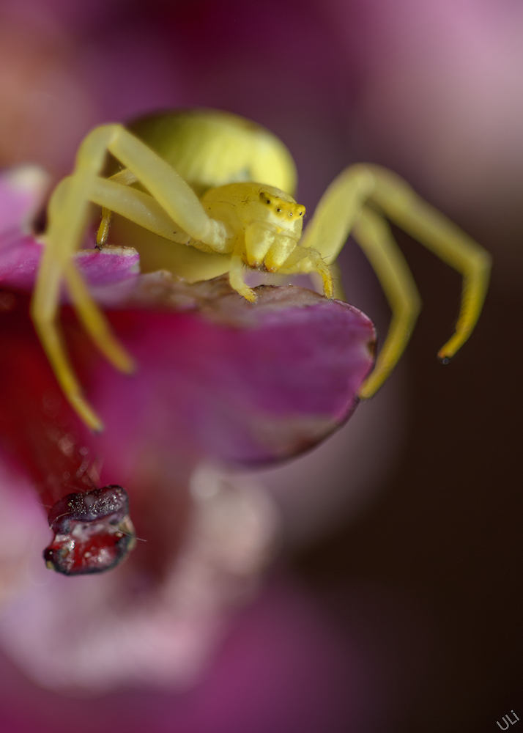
- the yellow crab spider at [236, 227] / the dried anther at [90, 531] distance: 14 mm
- width across the magenta petal at [235, 377]: 8 mm
- the yellow crab spider at [236, 227] width estimate: 18 mm
- depth reading for the dried anther at [90, 531]: 51 mm
- lens-to-magenta petal at [235, 377] distance: 58 mm
